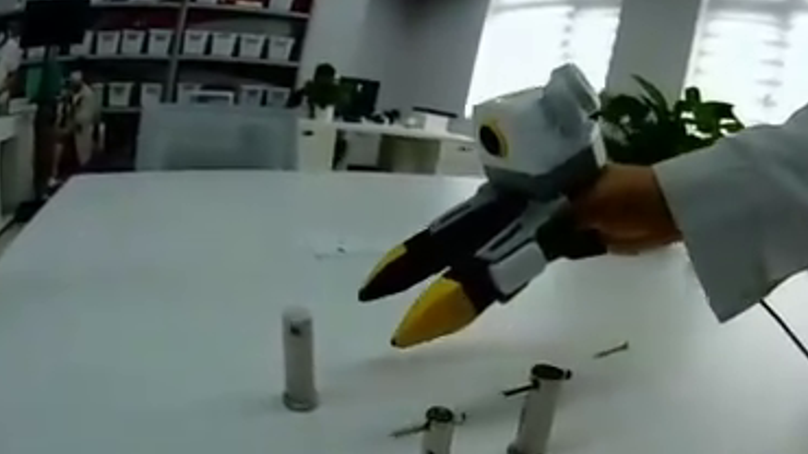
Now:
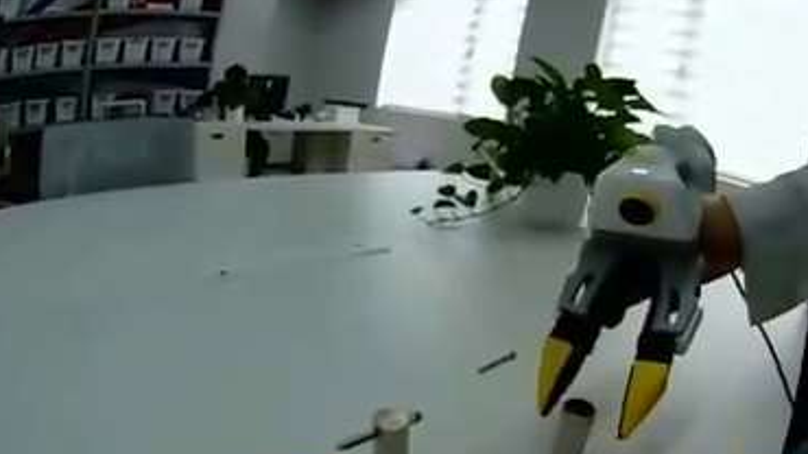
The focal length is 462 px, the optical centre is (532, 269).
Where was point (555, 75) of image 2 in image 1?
[657, 95]
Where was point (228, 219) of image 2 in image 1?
[335, 207]
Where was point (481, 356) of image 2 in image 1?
[592, 348]
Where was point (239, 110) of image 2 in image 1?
[328, 110]
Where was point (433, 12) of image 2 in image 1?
[524, 27]
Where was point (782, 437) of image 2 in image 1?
out of view
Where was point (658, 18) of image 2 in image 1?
[745, 46]
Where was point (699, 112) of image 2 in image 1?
hidden
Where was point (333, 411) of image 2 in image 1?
[459, 381]
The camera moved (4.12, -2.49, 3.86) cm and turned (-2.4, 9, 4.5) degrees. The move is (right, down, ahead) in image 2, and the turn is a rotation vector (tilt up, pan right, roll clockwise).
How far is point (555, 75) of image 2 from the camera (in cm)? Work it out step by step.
Match in image 1: (657, 95)
Lens distortion: too large to triangulate
Estimated depth ≈ 91.2 cm
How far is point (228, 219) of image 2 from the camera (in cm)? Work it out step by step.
Match in image 1: (335, 207)
Lens distortion: too large to triangulate
Estimated depth ≈ 66.5 cm
